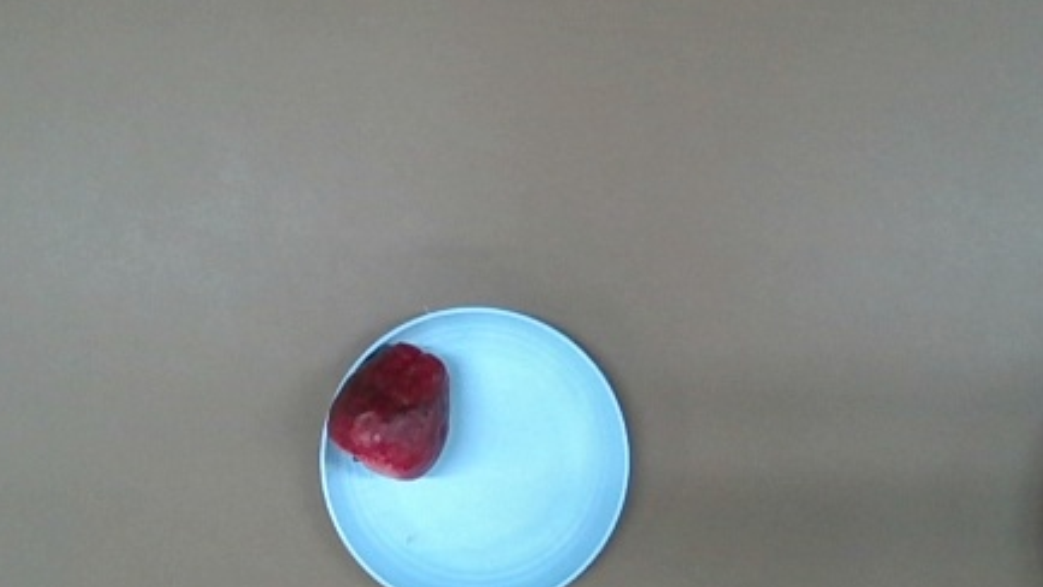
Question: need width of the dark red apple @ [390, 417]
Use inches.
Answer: 2.7 inches

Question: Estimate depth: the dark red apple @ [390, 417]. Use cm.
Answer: 54.2 centimeters

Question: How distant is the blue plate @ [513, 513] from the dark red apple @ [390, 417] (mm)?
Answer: 129 millimeters

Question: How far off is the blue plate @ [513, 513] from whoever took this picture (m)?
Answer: 0.620 meters

